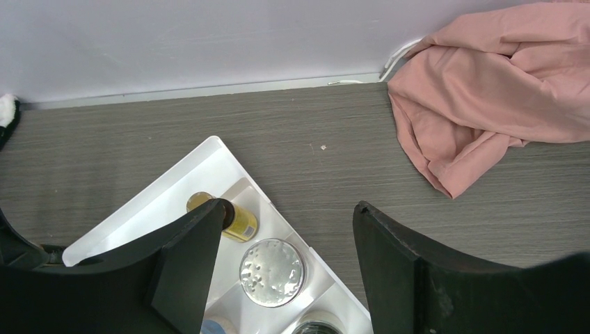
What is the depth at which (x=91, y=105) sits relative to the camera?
53.5 centimetres

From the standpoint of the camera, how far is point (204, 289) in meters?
0.121

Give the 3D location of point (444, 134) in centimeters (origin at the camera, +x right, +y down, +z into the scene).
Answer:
(20.9, -4.9, 40.9)

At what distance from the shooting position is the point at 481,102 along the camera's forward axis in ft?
1.214

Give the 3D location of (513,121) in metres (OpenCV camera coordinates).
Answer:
(0.276, -0.061, 0.369)

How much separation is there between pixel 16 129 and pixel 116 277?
0.663 meters

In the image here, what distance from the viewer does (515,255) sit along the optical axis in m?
0.374

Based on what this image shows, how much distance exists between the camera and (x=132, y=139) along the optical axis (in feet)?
1.633

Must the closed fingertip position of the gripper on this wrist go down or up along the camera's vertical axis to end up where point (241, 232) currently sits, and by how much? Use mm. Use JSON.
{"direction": "down", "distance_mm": 57}

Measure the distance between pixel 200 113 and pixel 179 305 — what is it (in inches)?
17.25

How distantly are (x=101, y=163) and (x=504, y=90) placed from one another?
580 millimetres

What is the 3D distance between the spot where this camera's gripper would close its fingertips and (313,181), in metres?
0.290

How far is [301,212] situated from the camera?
1.395 ft

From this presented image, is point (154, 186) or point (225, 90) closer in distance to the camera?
point (154, 186)

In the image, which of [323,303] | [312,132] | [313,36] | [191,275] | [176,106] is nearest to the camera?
[191,275]

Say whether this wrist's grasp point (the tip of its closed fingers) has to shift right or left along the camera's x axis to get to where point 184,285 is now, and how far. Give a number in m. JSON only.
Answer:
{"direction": "left", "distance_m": 0.033}

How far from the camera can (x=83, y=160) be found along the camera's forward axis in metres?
0.497

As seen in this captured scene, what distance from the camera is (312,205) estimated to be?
42.6 cm

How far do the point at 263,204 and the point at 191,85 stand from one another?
0.258m

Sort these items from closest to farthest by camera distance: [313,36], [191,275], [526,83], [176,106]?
[191,275], [526,83], [313,36], [176,106]

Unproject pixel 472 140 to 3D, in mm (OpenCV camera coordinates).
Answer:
(244, -41, 404)

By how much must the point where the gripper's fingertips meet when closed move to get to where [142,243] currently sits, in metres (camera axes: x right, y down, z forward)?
(-0.042, 0.004, -0.059)

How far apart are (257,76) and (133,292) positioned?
478 millimetres

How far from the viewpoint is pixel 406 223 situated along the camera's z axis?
1.322ft

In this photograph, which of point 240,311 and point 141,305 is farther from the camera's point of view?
point 240,311

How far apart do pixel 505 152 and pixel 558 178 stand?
90 mm

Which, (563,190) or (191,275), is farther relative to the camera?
(563,190)
